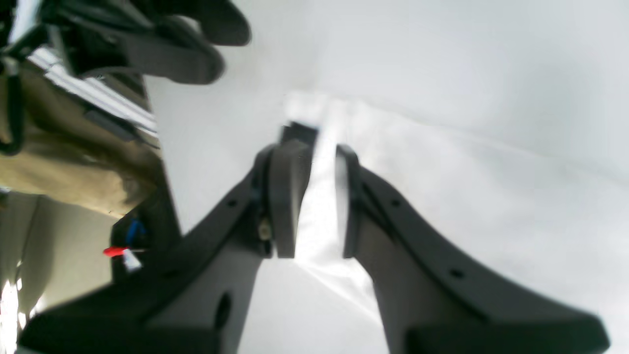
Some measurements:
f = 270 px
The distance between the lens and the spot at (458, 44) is 26.4 cm.
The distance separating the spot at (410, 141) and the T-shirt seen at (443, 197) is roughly 6.1 cm.
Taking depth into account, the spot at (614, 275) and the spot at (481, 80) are 17.2 cm apart.
